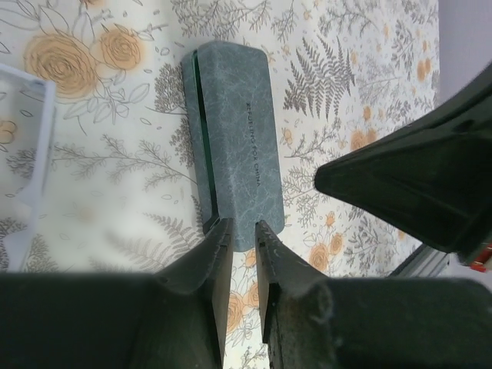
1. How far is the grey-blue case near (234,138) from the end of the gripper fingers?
The gap is 9.5 centimetres.
